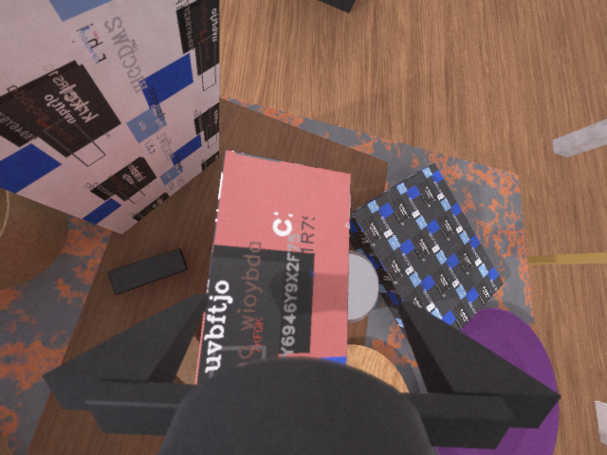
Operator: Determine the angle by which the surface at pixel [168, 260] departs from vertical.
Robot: 90°
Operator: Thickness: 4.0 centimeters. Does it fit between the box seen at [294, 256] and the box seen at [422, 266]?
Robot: yep
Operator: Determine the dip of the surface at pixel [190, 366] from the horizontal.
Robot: 0°
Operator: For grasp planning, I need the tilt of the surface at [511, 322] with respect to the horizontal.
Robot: 30°
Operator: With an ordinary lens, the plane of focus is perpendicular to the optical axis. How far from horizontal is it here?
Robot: 21°
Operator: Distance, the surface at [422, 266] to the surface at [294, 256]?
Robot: 27.3 centimeters
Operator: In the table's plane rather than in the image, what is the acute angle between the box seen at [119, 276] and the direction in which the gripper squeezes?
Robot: 24°
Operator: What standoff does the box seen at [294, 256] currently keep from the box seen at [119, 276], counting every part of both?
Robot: 3.0 centimeters
